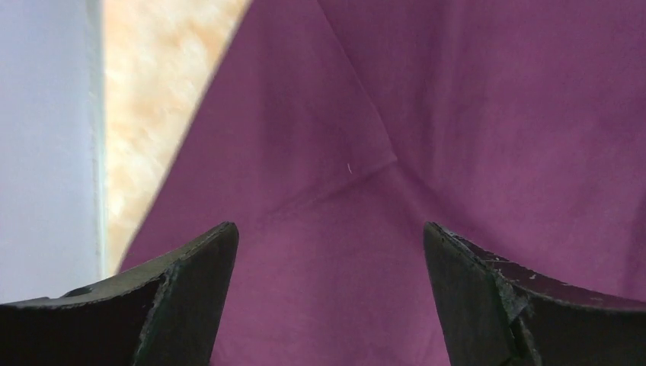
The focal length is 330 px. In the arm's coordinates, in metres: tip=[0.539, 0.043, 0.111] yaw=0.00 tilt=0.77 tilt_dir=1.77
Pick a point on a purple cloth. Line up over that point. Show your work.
Purple cloth: pixel (398, 113)
Where the gripper would land: (351, 196)
Offset right in the picture: about 0.031 m
Offset up in the picture: about 0.057 m
Picture right, in the arm's axes = (cos(yaw), sin(yaw)) = (cos(0.00), sin(0.00)) = (1.000, 0.000)
Picture up, in the arm's axes = (-sin(yaw), cos(yaw)) = (0.000, 1.000)
Move = offset right * picture right + offset up * picture up = 0.031 * (1.000, 0.000) + 0.057 * (0.000, 1.000) = (0.031, 0.057) m
Goal = tip + move = (0.539, 0.043) + (0.031, 0.057) = (0.570, 0.100) m
Length of the move = sqrt(0.031^2 + 0.057^2) = 0.065 m
Lined up before the move (within 0.02 m)? 0.065 >= 0.02, so no
